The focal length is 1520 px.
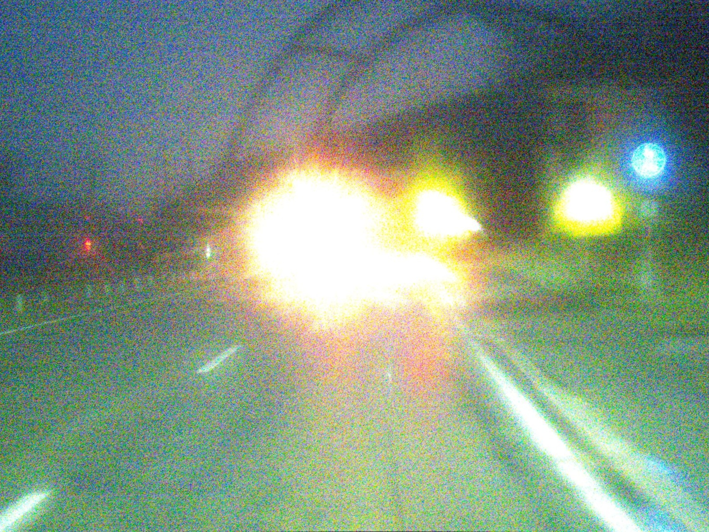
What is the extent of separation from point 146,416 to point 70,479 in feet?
11.7

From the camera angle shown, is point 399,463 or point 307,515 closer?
point 307,515

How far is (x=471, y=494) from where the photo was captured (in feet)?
31.8

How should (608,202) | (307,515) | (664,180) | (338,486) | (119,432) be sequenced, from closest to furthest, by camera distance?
(307,515)
(338,486)
(119,432)
(664,180)
(608,202)

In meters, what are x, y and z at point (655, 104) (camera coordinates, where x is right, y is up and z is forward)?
(5.54, 2.95, 27.86)

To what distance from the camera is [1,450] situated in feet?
38.8

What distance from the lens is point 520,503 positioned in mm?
9232

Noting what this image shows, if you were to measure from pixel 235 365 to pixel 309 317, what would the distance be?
274 inches

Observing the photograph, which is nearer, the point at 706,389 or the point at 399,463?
the point at 399,463

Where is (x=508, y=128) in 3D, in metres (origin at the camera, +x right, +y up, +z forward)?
(3.68, 3.26, 36.19)

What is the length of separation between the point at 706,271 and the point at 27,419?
1700 cm

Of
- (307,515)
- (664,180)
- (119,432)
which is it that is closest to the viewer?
(307,515)

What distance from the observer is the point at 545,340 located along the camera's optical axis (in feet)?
118

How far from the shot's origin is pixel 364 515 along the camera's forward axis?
8847 mm

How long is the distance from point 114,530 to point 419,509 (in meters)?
1.87

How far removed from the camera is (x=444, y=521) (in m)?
8.66

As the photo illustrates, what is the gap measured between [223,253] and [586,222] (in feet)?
61.9

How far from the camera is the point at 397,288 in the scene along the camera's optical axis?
85.4ft

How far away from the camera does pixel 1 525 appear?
8.45 m

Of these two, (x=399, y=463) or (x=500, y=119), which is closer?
(x=399, y=463)

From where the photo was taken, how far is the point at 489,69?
118ft

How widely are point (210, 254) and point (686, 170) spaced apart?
1041 inches

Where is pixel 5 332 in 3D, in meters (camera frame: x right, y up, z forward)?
(-5.45, -1.02, 23.80)
